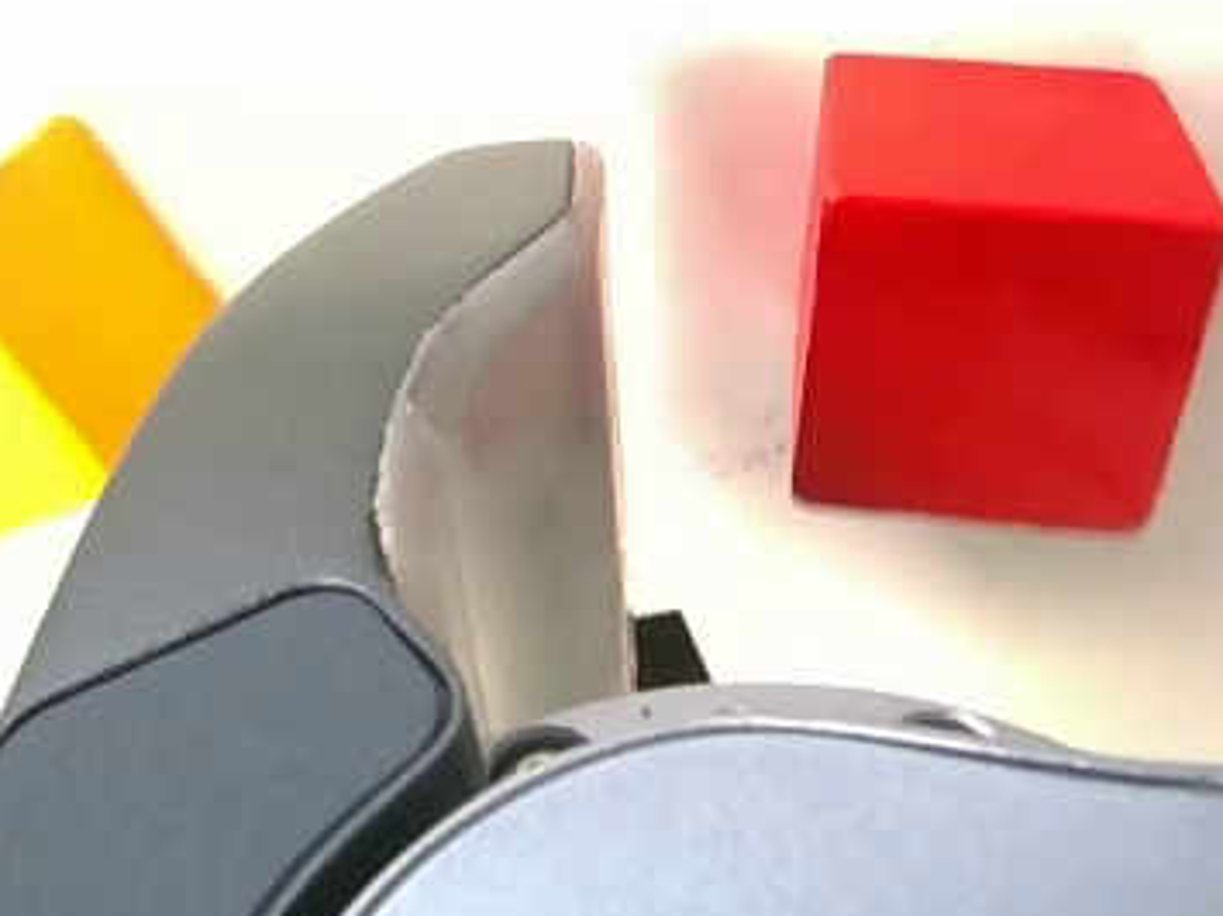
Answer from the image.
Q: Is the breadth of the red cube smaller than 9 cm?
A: yes
